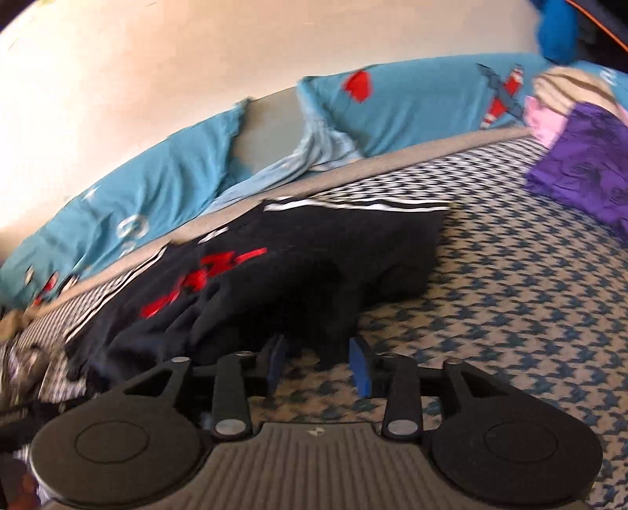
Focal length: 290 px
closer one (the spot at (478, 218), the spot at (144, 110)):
spot at (478, 218)
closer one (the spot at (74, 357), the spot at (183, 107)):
spot at (74, 357)
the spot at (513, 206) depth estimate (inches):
11
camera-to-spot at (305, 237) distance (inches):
13
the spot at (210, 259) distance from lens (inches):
13
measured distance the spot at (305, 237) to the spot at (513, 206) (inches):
10
